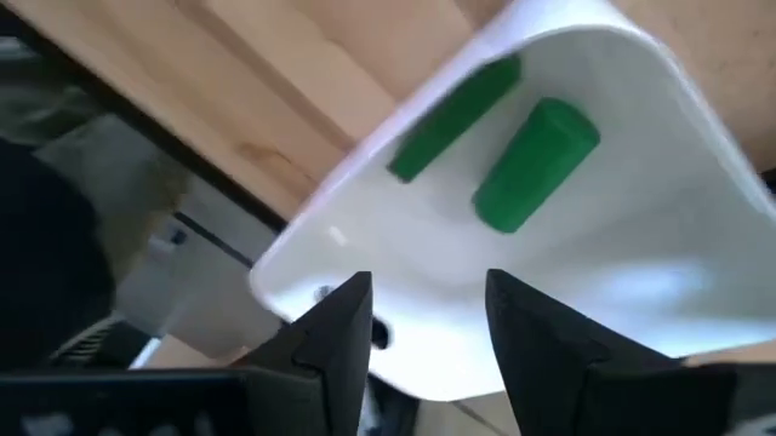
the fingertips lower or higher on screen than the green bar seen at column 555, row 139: lower
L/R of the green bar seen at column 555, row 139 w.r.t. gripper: right
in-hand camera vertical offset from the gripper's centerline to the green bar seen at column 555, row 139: 1.1 in up
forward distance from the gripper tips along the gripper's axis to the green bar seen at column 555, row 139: 2.9 in
